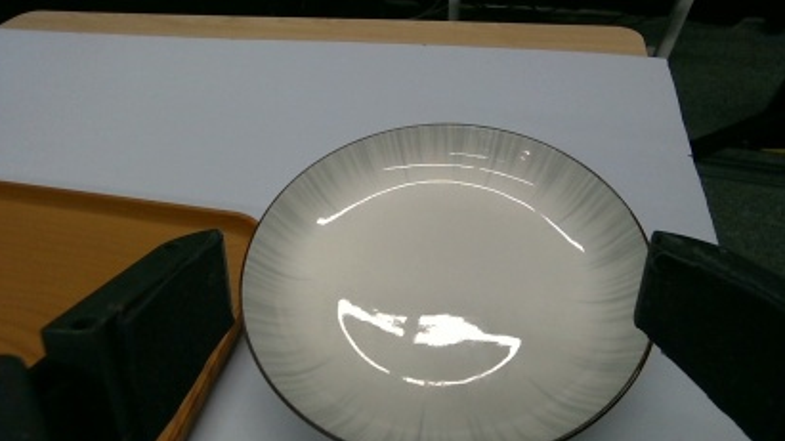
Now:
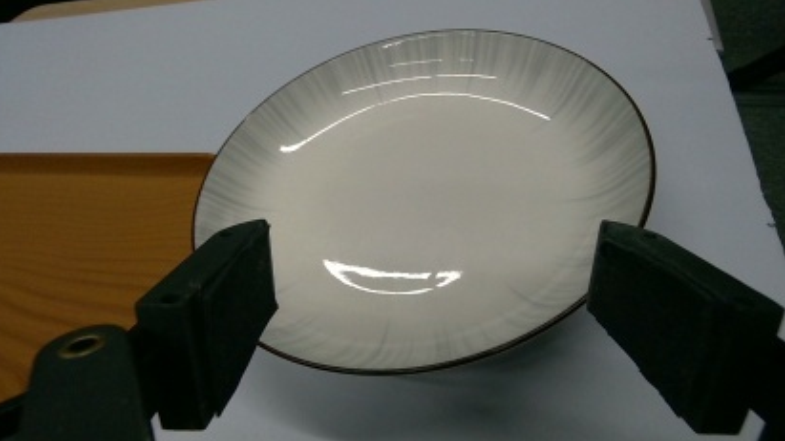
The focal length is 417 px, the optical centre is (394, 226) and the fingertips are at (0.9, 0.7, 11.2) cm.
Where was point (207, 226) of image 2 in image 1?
[250, 296]
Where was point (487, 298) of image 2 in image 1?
[512, 392]
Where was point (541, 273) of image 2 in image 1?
[563, 373]
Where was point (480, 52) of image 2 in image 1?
[501, 151]
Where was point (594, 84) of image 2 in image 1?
[605, 199]
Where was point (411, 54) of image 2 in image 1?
[439, 142]
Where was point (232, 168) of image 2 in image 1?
[268, 235]
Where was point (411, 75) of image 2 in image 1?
[437, 161]
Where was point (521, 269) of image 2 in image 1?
[541, 366]
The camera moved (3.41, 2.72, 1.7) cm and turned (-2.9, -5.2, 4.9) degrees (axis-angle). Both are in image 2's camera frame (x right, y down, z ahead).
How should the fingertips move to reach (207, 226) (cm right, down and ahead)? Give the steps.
Match in image 1: (250, 296)
Lens distortion: small
With the camera's turn undone = (250, 296) rotated by (2.9, 5.2, -4.9) degrees = (297, 283)
Disparity in x = 297 − 207 = 90 px
Pixels from centre = 297 − 394 = -97 px
Depth = (focal length × move right − pixels from centre × move ahead) ÷ disparity = (417 × 3.41 − (-97) × 1.7) ÷ 90 = (1421.97 − (-164.9)) ÷ 90 = 1586.87 ÷ 90 = 17.6 cm
Right of the camera = (x − centre x) × depth ÷ focal length = (207 − 394) × 17.6 ÷ 417 = -7.9 cm
Down from the camera = (y − centre y) × depth ÷ focal length = (226 − 226) × 17.6 ÷ 417 = 0.0 cm
From the fingertips = (right, down, depth) − fingertips = (-7.9, 0.0, 17.6) − (0.9, 0.7, 11.2) = (-8.8, -0.7, 6.4) cm
Would closing now pinch that exact spot? no
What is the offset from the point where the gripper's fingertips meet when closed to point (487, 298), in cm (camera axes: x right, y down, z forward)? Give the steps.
Match in image 1: (512, 392)
Lens distortion: small
With the camera's turn undone = (512, 392) rotated by (2.9, 5.2, -4.9) degrees = (565, 360)
Disparity in x = 565 − 487 = 78 px
Pixels from centre = 565 − 394 = 171 px
Depth = (focal length × move right − pixels from centre × move ahead) ÷ disparity = (417 × 3.41 − 171 × 1.7) ÷ 78 = (1421.97 − 290.7) ÷ 78 = 1131.27 ÷ 78 = 14.5 cm
Right of the camera = (x − centre x) × depth ÷ focal length = (487 − 394) × 14.5 ÷ 417 = 3.2 cm
Down from the camera = (y − centre y) × depth ÷ focal length = (298 − 226) × 14.5 ÷ 417 = 2.5 cm
From the fingertips = (right, down, depth) − fingertips = (3.2, 2.5, 14.5) − (0.9, 0.7, 11.2) = (2.3, 1.8, 3.3) cm
Would closing now pinch that exact spot? no
